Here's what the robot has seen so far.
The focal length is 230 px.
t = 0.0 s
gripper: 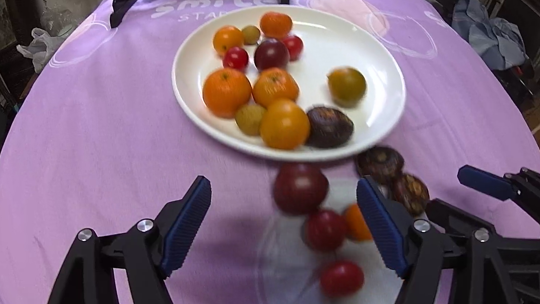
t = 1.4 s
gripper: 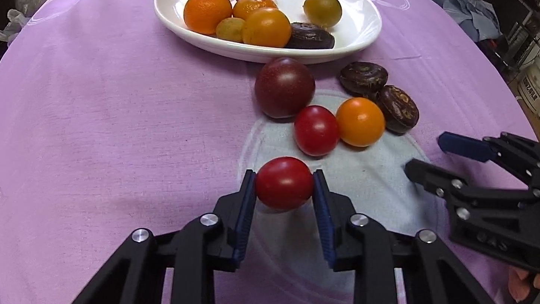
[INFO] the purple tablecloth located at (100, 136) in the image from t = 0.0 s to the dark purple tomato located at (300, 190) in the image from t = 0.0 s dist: 211 mm
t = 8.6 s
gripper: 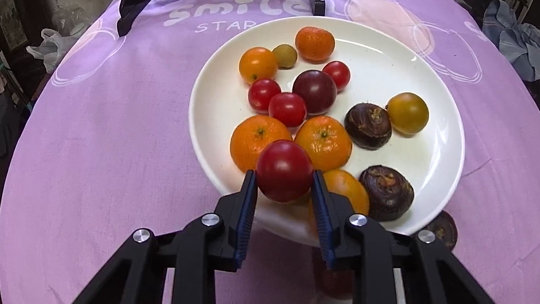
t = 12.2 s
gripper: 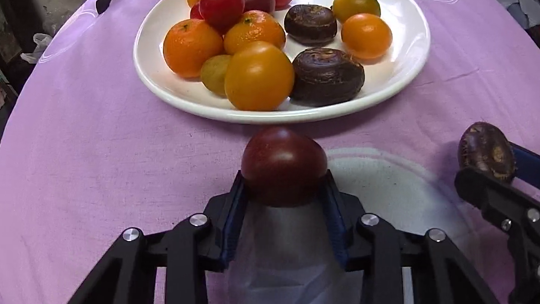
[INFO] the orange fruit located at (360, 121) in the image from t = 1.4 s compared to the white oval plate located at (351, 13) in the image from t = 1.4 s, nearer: the orange fruit
